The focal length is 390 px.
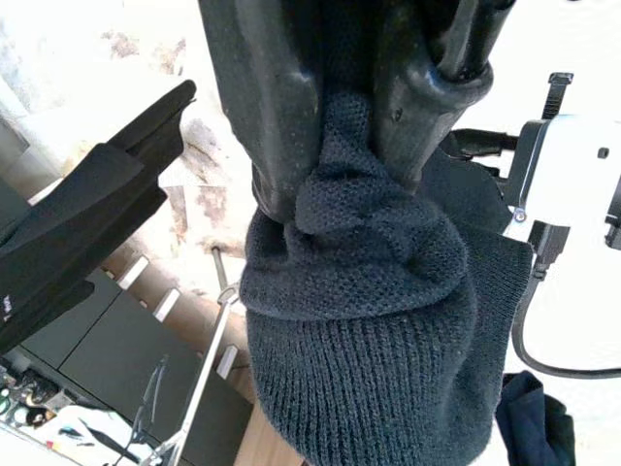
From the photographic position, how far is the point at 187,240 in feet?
3.809

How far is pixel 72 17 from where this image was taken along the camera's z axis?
0.916 meters

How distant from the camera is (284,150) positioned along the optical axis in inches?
2.47

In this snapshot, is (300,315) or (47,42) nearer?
(300,315)

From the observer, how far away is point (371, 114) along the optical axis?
0.201 ft

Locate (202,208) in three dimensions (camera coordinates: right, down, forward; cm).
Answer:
(-29.6, -4.8, 106.4)

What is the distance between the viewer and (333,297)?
6.3 centimetres

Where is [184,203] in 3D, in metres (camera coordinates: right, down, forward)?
(-0.343, -0.061, 1.063)

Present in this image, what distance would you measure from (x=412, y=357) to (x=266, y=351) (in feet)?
0.102

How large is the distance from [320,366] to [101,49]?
1.116 metres

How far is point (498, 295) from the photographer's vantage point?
0.433 ft

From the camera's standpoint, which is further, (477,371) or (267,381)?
(477,371)

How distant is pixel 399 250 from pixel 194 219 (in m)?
1.087

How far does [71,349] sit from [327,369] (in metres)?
1.108

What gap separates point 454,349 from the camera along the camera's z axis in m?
0.070

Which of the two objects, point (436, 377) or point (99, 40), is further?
point (99, 40)

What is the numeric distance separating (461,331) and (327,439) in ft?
0.102

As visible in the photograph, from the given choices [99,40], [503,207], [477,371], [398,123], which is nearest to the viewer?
[398,123]

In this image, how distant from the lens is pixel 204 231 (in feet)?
3.675

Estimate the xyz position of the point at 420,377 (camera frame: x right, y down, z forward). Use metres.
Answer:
(0.019, 0.026, 0.068)

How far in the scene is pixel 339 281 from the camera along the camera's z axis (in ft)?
0.206

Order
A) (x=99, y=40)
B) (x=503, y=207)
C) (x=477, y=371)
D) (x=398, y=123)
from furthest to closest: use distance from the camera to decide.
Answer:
(x=99, y=40) > (x=503, y=207) > (x=477, y=371) > (x=398, y=123)
